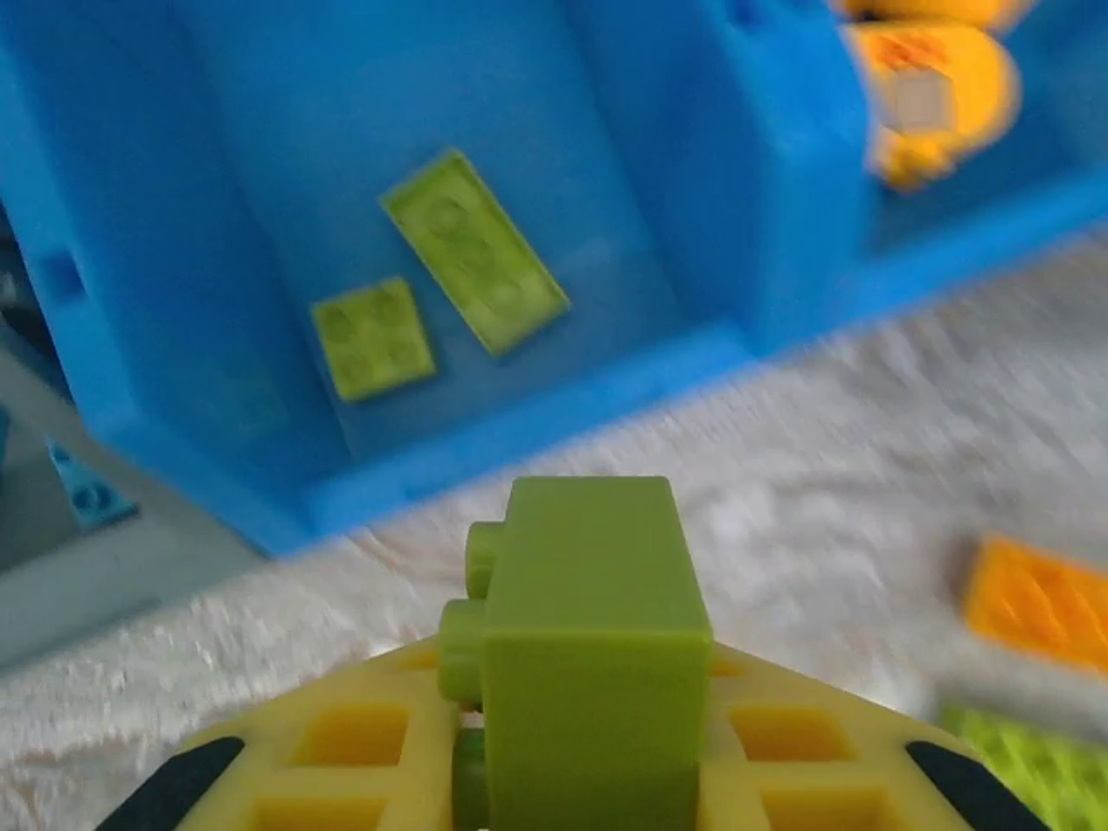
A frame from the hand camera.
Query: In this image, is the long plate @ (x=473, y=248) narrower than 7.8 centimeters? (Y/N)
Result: Y
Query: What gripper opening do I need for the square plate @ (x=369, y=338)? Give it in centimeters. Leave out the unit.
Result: 3.3
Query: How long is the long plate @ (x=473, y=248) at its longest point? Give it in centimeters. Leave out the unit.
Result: 6.7
